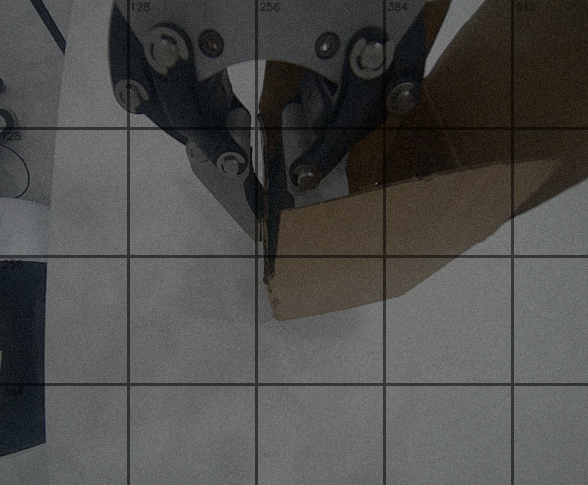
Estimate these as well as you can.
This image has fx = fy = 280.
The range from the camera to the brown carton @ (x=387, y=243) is 3.7 inches.
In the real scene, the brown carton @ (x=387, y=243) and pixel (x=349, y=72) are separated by 2.1 inches, point to point.
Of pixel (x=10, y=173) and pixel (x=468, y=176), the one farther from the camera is pixel (x=10, y=173).
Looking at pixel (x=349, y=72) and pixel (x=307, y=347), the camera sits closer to pixel (x=349, y=72).
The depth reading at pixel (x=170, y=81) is 2.4 inches.
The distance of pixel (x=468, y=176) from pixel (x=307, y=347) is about 6.0 inches.
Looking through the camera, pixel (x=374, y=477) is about 6.9 inches away.
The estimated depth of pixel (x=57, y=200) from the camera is 7.4 inches.
